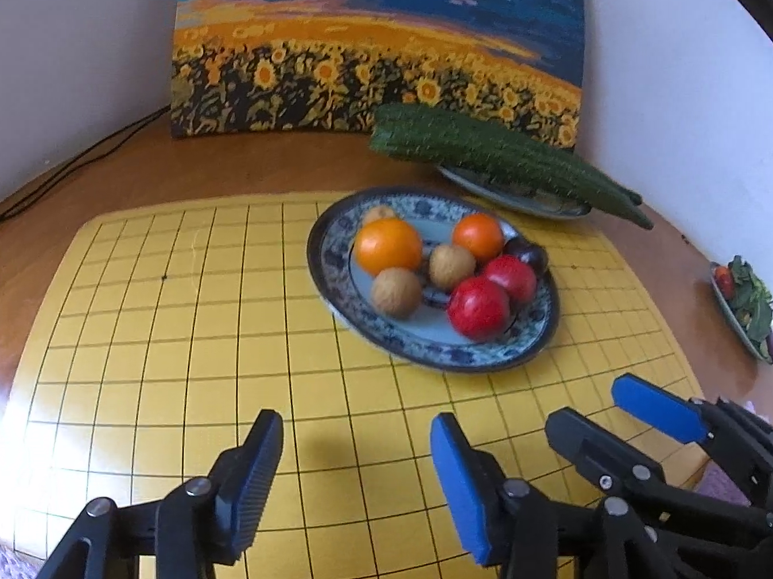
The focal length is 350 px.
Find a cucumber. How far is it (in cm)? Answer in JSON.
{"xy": [418, 132], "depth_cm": 23.2}
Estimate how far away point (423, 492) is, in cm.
12.9
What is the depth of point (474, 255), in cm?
19.2
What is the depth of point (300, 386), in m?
0.15
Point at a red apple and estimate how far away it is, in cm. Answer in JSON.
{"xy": [478, 305], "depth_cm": 15.2}
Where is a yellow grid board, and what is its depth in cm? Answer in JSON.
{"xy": [179, 321], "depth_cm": 16.5}
